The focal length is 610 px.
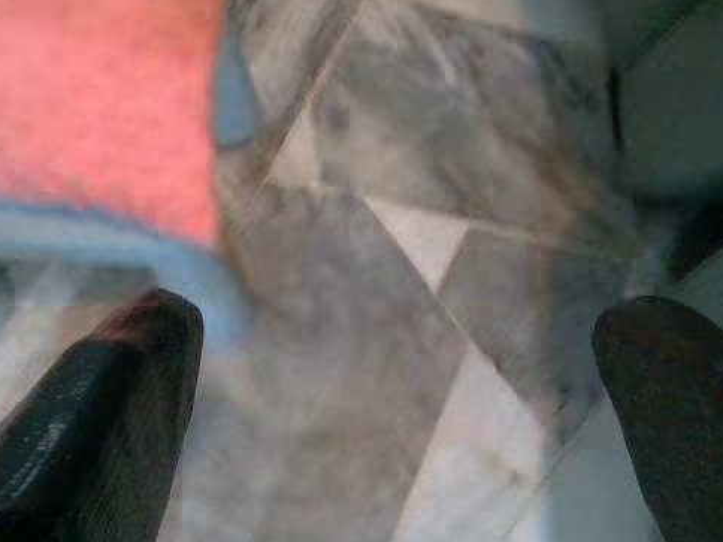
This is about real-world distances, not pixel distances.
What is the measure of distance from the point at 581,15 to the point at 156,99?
0.766 metres

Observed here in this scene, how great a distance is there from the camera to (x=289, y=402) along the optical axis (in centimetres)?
69.6

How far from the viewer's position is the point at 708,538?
7.6 centimetres

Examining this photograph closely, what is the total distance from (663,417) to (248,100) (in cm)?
71.2

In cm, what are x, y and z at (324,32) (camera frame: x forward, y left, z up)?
(84.9, 5.1, 33.3)

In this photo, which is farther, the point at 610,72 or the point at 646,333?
the point at 610,72

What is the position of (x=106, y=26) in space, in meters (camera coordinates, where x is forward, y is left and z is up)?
(0.358, 0.151, 0.145)

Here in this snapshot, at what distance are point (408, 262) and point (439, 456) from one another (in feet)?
0.781

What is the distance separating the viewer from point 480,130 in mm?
844

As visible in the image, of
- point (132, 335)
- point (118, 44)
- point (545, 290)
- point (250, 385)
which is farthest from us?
point (545, 290)

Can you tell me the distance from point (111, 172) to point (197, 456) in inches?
15.72

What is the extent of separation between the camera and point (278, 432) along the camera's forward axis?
0.684 metres

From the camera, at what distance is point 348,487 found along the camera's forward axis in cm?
68.0

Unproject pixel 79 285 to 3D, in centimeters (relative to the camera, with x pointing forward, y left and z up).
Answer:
(69.7, 32.6, -1.8)

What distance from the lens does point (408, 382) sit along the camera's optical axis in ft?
2.379

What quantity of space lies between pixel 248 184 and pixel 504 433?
439 mm

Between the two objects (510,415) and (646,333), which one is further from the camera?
(510,415)

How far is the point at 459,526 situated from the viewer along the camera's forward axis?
0.689m

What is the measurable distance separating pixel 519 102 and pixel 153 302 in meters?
0.848

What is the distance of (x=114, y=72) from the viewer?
0.355m

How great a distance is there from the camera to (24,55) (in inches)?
13.68

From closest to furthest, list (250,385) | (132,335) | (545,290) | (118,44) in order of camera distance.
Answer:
(132,335) < (118,44) < (250,385) < (545,290)
